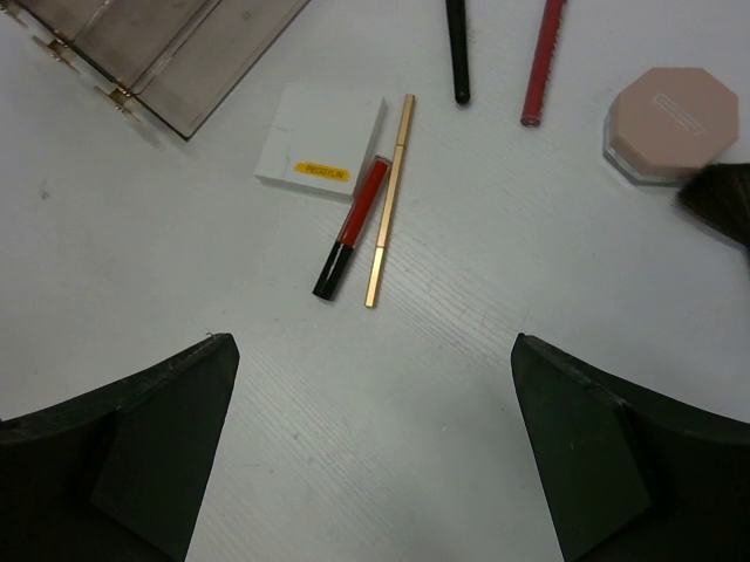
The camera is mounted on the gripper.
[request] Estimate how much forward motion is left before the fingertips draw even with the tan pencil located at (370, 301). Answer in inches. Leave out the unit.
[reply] 4.0
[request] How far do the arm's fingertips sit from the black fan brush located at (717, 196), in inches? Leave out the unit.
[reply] 9.2
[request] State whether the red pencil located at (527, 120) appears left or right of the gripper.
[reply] right
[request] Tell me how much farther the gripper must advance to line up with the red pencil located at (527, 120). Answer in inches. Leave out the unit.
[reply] 7.5
